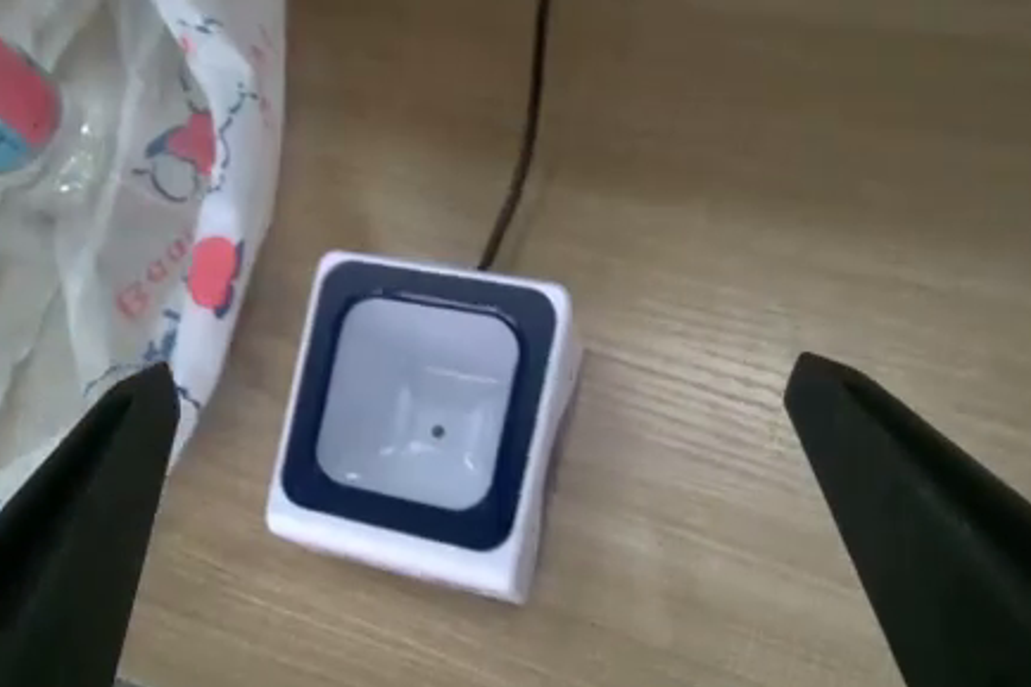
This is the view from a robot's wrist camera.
Question: How broad is the small box?
Answer: 93 mm

Question: What's the distance to the small box from the camera position?
Answer: 269 mm

